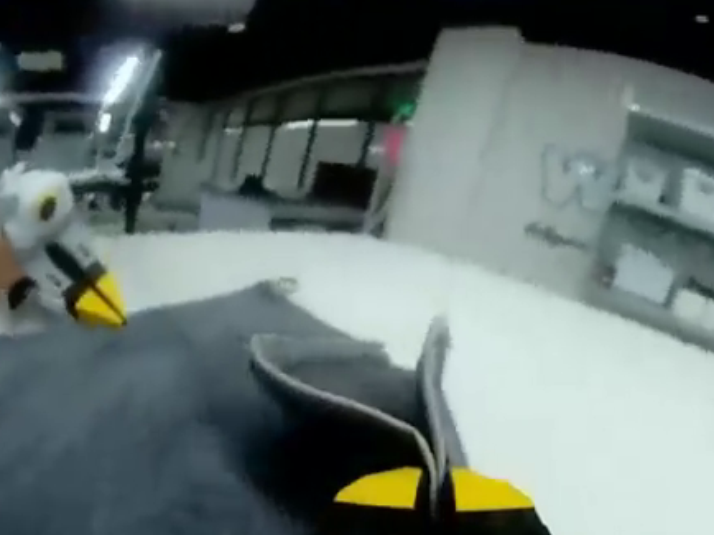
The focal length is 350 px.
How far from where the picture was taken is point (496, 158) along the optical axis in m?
2.46

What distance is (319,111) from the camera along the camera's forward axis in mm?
4351

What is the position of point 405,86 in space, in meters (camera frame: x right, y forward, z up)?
(0.448, 3.522, 2.040)

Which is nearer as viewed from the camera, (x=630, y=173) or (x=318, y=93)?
(x=630, y=173)

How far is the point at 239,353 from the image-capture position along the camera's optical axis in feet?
0.86

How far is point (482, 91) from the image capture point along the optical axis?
2.34 m

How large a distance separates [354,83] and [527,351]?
435.2cm

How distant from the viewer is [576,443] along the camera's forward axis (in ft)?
0.64

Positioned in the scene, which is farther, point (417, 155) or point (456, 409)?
point (417, 155)

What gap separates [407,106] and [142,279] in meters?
3.68

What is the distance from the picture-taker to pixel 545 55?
214.6cm

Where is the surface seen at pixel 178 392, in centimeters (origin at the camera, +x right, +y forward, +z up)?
(-12.1, 19.8, -7.6)

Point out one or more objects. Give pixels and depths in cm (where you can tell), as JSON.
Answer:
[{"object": "towel", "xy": [124, 443]}, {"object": "shelf bins", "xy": [700, 196], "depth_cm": 110.6}]

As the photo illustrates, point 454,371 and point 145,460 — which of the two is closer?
point 145,460

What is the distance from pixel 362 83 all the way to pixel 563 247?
10.121ft

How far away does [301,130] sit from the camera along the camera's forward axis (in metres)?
4.57

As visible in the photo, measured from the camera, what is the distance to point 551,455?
18.2 cm

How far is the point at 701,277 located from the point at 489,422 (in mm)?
2518
